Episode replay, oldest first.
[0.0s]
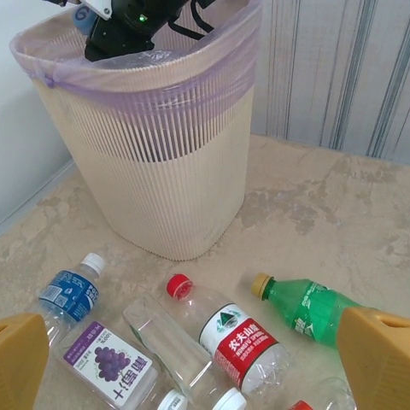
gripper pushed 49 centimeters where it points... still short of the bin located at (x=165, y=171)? no
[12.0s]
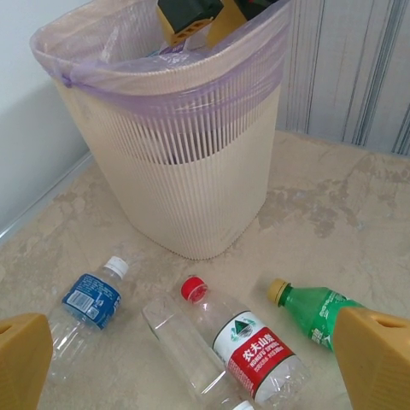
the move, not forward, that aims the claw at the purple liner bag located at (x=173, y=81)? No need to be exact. left 1 centimeter and up 4 centimeters
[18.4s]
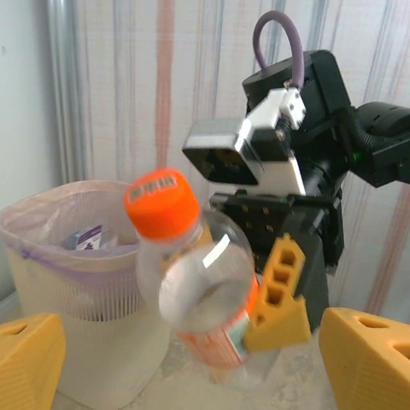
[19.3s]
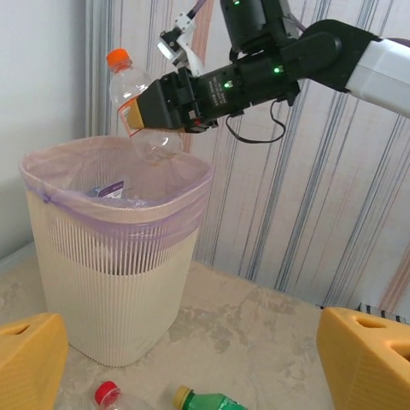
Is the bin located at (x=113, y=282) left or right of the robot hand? left
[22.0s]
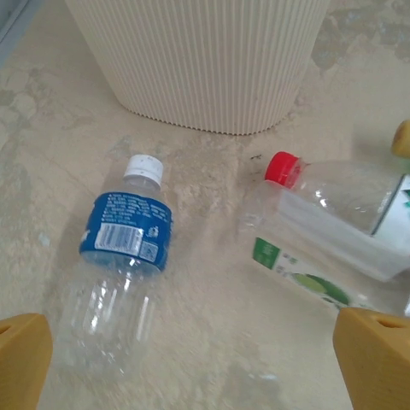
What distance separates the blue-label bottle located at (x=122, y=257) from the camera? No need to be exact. 22 centimeters
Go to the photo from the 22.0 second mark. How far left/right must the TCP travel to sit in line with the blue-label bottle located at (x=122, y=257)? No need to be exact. left 4 centimeters
